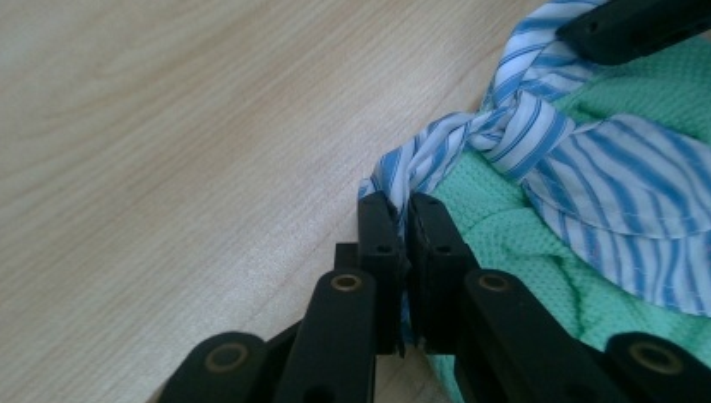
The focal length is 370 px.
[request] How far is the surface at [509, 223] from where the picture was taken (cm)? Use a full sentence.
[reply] In this image, the depth of the surface at [509, 223] is roughly 11.0 centimeters.
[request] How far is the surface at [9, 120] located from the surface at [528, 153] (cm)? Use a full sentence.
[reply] Between the surface at [9, 120] and the surface at [528, 153], the distance is 17.3 centimeters.
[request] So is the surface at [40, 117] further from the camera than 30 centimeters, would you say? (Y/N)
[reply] N
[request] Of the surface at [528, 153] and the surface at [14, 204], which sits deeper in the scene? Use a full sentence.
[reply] Comparing the surface at [528, 153] with the surface at [14, 204], the object at greater depth is the surface at [14, 204].
